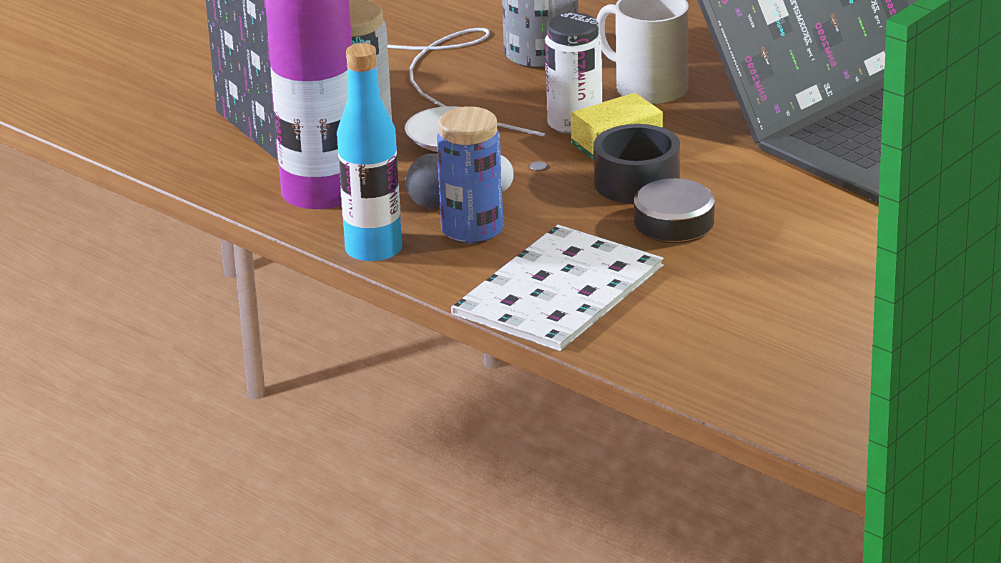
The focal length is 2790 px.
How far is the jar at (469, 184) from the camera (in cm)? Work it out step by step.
Actual span ~ 14.4 cm
Opposite edges: (467, 106), (472, 243)
Span in pixels = sqrt((472 - 467)**2 + (243 - 106)**2) = 137 px
Depth = focal length * actual span / span in pixels = 2790 * 14.4 / 137 = 293.3 cm
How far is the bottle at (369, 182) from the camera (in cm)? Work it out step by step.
Actual span ~ 23.6 cm
Opposite edges: (360, 43), (374, 260)
Span in pixels = sqrt((374 - 360)**2 + (260 - 43)**2) = 217 px
Depth = focal length * actual span / span in pixels = 2790 * 23.6 / 217 = 303.4 cm
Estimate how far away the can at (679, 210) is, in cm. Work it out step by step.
Actual span ~ 8.3 cm
Opposite edges: (634, 210), (713, 210)
Span in pixels = 713 - 634 = 79 px
Depth = focal length * actual span / span in pixels = 2790 * 8.3 / 79 = 293.1 cm
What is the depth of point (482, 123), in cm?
288.2
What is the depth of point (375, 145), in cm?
284.6
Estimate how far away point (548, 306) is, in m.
2.809
